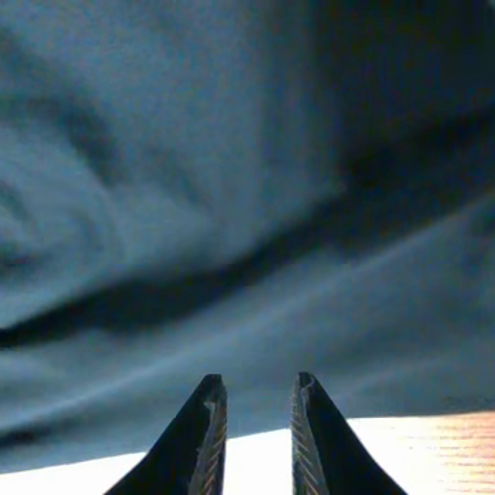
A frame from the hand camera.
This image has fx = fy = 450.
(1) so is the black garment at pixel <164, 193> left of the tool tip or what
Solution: Yes.
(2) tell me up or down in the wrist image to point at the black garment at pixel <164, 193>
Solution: Up.
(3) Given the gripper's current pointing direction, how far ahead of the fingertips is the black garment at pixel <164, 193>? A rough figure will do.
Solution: 9 centimeters.
